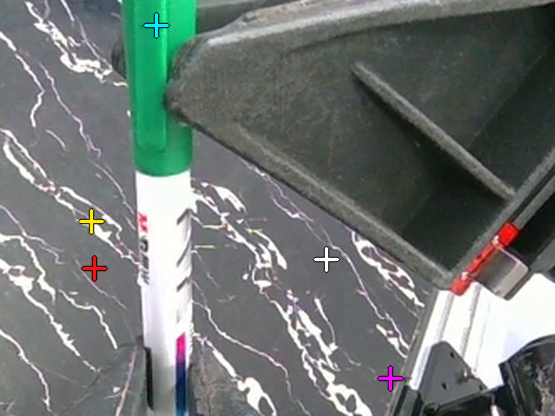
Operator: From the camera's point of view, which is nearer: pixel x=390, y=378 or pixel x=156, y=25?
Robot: pixel x=156, y=25
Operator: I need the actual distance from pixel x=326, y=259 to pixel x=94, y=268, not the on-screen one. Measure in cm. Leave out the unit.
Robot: 22.0
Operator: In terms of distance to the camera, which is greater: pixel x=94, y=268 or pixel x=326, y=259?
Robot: pixel x=326, y=259
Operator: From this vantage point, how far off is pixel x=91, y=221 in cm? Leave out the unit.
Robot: 38.0
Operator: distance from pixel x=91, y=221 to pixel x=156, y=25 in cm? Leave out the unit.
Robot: 29.7
